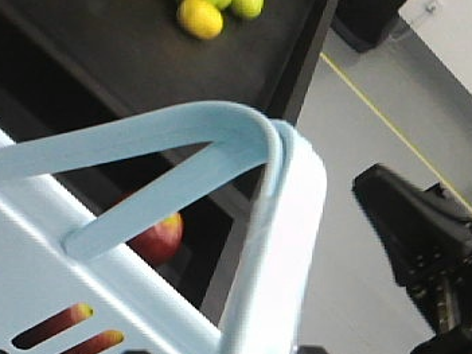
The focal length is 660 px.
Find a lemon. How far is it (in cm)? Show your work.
Pixel: (199, 16)
Opposite edges: (180, 5), (220, 30)
Size in the image = √((220 − 180)² + (30 − 5)²) = 47 px
Physical size ≈ 7.3 cm
Depth = focal length × physical size / size in the image = 660 × 7.3 / 47 = 102.5 cm
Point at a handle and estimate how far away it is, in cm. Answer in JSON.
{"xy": [244, 140], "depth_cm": 15.9}
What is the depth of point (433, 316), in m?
0.407
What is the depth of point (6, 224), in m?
0.229
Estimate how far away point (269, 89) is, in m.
1.165
